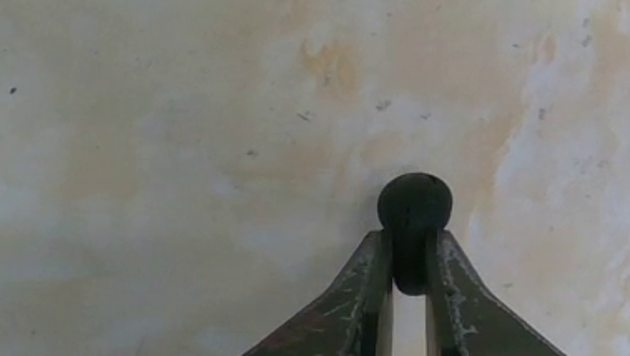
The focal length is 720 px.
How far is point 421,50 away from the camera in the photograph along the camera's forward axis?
0.515 feet

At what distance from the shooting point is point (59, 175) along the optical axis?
0.443 ft

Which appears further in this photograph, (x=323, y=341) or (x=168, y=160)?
(x=168, y=160)

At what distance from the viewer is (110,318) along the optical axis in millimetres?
148

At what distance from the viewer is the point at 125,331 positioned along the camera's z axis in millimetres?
151

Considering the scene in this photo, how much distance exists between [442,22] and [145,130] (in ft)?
0.220

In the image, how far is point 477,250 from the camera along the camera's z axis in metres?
0.184

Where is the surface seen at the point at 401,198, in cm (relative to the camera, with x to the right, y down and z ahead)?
(1.9, 0.4, 15.5)

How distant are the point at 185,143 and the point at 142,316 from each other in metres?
0.036

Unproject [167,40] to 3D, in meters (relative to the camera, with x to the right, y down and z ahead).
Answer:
(-0.026, -0.025, 0.135)

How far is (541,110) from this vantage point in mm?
177

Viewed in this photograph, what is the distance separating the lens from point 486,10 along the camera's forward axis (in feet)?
0.527

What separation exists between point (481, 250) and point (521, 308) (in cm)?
2.7

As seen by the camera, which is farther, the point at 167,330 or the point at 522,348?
the point at 167,330

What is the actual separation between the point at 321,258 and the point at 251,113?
0.038 meters

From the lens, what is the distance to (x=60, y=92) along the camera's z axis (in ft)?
0.428

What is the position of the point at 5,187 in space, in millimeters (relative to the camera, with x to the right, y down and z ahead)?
(-52, 1, 132)

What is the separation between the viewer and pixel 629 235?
0.685 ft

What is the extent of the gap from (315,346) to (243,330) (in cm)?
7.6

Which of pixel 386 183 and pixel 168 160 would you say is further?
pixel 386 183

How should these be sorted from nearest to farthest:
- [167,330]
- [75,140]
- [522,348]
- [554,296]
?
[522,348]
[75,140]
[167,330]
[554,296]

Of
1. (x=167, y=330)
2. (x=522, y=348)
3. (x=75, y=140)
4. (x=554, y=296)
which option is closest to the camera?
(x=522, y=348)

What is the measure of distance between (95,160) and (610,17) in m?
0.129
